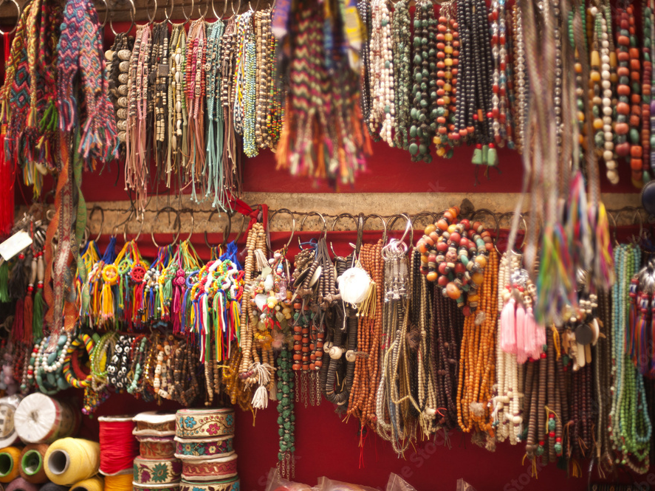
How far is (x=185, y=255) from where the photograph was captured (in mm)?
3192

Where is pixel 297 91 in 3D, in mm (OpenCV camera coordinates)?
(-72, -376, 1594)

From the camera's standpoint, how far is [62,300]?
3.18 m

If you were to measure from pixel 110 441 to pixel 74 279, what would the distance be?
81 centimetres

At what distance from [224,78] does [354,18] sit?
1506 mm

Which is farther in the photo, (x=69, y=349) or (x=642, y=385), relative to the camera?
(x=69, y=349)

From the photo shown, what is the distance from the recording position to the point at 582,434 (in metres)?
2.65

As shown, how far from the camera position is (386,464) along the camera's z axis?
311 centimetres

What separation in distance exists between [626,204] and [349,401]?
1.48 meters

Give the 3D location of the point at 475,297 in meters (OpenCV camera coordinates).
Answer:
(0.61, 0.21, 2.72)

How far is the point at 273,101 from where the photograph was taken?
2.91 meters

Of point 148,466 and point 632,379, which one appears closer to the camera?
point 632,379

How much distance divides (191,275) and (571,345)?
170cm

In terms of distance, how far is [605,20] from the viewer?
2551mm

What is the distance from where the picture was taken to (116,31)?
3.37 metres

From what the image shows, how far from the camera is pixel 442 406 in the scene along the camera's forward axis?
2.82 meters

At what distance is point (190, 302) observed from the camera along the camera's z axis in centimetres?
303

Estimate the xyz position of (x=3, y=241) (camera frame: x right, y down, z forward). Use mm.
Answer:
(-1754, -24, 3518)

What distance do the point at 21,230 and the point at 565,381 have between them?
2.68 metres

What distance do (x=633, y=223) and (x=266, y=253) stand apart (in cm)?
163

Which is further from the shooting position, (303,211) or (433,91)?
(303,211)
